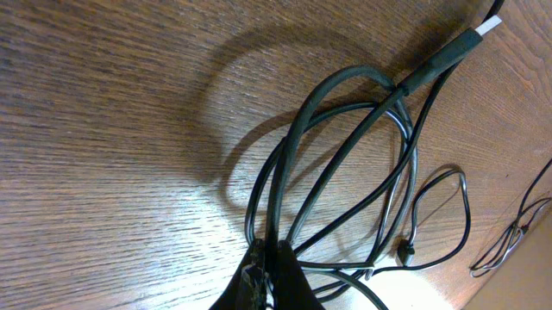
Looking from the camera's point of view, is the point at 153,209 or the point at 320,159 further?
the point at 320,159

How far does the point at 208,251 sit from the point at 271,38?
0.09m

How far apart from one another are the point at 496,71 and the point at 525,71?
0.05 meters

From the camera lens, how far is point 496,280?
32.08 inches

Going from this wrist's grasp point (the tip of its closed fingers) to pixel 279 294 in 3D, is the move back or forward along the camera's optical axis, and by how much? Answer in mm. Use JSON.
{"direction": "back", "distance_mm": 34}

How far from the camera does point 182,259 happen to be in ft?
0.37

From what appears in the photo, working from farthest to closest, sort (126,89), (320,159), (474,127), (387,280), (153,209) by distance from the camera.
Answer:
(387,280) → (474,127) → (320,159) → (153,209) → (126,89)

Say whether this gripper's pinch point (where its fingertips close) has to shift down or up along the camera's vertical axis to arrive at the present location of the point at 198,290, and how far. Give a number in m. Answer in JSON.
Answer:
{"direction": "down", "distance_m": 0.028}

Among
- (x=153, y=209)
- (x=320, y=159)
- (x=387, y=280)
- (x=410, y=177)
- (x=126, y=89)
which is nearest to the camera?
(x=126, y=89)

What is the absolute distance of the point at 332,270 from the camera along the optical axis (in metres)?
0.18

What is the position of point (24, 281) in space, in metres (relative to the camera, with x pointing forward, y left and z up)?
(0.083, 0.075, -0.037)

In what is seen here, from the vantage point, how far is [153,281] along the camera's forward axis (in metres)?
0.11

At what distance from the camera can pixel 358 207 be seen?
14.9cm

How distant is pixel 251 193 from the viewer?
11.3 centimetres

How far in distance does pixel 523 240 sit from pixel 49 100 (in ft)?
3.49

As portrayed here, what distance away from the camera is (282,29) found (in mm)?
85

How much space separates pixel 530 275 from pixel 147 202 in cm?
104.9

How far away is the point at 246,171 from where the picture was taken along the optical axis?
0.348 ft

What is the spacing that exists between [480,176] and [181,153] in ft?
0.93

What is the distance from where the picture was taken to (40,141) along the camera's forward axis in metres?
0.07

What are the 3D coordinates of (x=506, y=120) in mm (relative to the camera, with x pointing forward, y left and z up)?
(222, -185, 28)

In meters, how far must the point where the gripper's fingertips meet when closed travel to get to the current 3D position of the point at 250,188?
0.03

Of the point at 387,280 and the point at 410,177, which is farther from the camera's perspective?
the point at 387,280

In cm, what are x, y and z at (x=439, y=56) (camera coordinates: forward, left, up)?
(11.9, -7.0, 4.3)

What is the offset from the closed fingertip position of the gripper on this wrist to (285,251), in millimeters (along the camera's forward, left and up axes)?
(-14, -3, 6)

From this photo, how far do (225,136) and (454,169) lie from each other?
0.656ft

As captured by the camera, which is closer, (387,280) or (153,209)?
(153,209)
